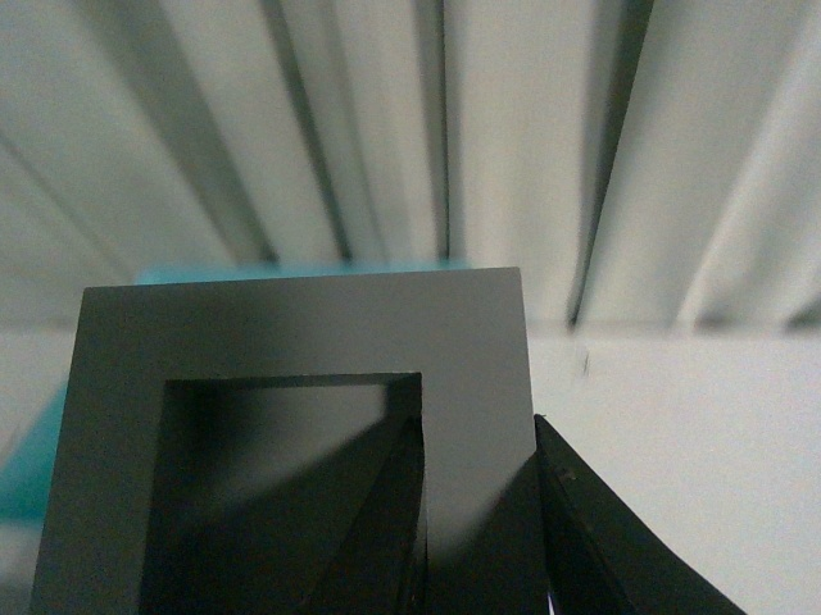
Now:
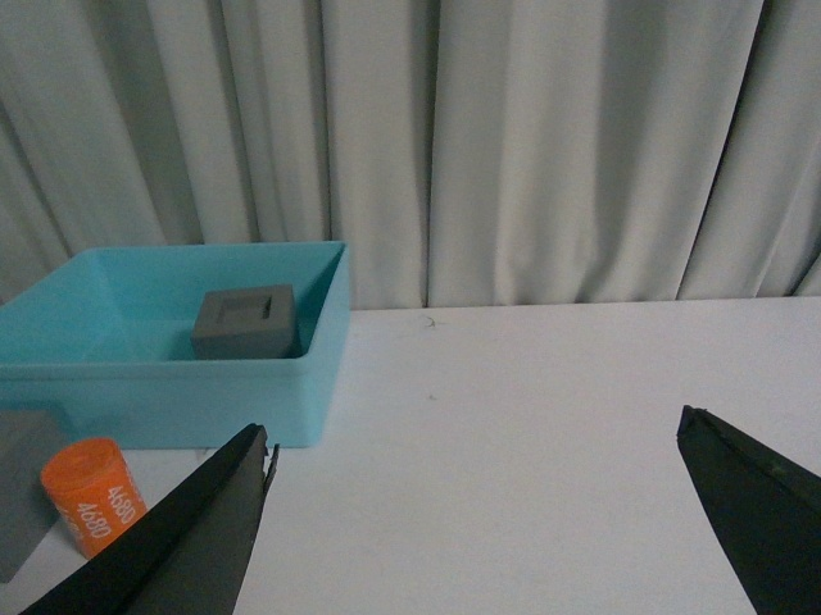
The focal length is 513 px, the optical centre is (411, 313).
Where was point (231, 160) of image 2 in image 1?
[300, 157]
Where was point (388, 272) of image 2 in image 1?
[525, 288]
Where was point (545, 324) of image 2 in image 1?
[752, 369]
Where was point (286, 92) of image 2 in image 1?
[380, 64]
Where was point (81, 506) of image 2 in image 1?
out of view
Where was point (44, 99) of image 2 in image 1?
[21, 90]
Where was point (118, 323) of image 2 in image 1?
hidden
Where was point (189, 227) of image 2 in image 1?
[254, 233]
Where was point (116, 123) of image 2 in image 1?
[129, 114]
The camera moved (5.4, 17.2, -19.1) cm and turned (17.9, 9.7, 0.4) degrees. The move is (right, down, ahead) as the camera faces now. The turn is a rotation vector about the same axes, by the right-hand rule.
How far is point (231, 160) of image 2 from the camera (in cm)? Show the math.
In image 1: (300, 157)
Lens distortion: small
With the camera's turn undone = (300, 157) rotated by (-17.9, -9.7, -0.4) degrees = (211, 320)
Disparity in y = 320 − 160 = 160 px
Pixels from centre = 320 − 313 = 7 px
Depth = (focal length × move down − pixels from centre × move ahead) / disparity = (513 × 17.2 − 7 × (-19.1)) / 160 = (8823.6 − (-133.7)) / 160 = 8957.3 / 160 = 56.0 cm
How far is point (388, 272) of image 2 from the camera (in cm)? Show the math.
In image 1: (525, 288)
Lens distortion: small
With the camera's turn undone = (525, 288) rotated by (-17.9, -9.7, -0.4) degrees = (438, 450)
Disparity in y = 450 − 272 = 178 px
Pixels from centre = 450 − 313 = 137 px
Depth = (focal length × move down − pixels from centre × move ahead) / disparity = (513 × 17.2 − 137 × (-19.1)) / 178 = (8823.6 − (-2616.7)) / 178 = 11440.3 / 178 = 64.3 cm
